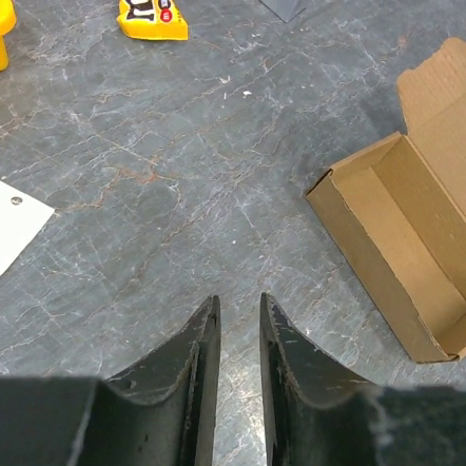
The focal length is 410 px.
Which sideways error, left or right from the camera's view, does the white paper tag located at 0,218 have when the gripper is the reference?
left
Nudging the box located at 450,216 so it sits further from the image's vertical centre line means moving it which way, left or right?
right
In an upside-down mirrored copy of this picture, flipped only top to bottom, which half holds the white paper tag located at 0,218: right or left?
left
